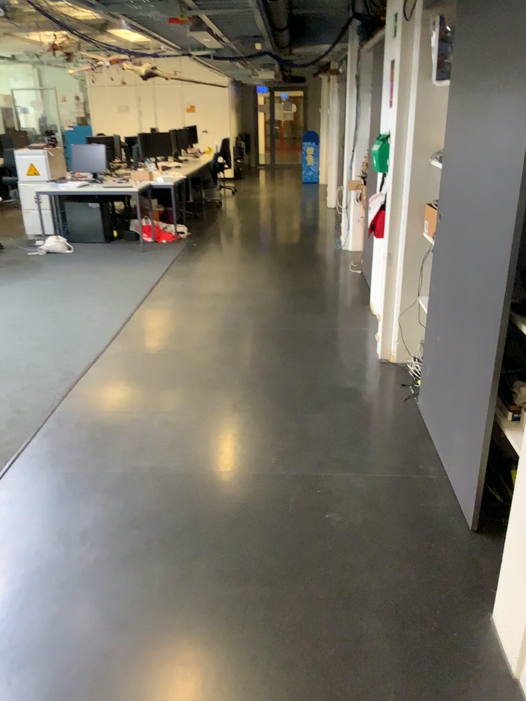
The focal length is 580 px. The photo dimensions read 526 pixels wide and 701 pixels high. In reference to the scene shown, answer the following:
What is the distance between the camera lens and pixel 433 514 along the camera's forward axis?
236 cm

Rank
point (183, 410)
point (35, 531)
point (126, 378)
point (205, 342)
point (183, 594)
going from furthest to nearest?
point (205, 342) → point (126, 378) → point (183, 410) → point (35, 531) → point (183, 594)

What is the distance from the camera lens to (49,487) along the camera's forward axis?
2580mm

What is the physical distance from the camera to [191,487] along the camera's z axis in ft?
8.46

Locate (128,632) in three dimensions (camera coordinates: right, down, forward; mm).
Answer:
(-424, 923, 1859)

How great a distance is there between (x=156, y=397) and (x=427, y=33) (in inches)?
93.9

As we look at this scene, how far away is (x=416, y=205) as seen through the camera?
10.3 ft

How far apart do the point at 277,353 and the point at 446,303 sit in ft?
5.18

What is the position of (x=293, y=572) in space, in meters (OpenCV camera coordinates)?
(0.11, 0.83, 2.10)

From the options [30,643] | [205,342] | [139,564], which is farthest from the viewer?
[205,342]

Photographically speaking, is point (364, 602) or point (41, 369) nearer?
point (364, 602)

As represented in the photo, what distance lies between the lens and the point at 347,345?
407cm

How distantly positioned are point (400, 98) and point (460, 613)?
2700 mm

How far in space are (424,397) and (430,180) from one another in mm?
1086

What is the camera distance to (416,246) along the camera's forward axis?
322 centimetres

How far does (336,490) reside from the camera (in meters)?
2.53

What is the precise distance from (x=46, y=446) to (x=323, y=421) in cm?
141

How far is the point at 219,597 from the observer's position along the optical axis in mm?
1995

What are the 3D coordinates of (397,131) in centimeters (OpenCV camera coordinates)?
(79, -123, 339)

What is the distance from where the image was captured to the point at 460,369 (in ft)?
7.57

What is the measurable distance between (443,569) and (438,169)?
1.71m

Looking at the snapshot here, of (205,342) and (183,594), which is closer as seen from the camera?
(183,594)

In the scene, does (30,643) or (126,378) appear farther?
(126,378)
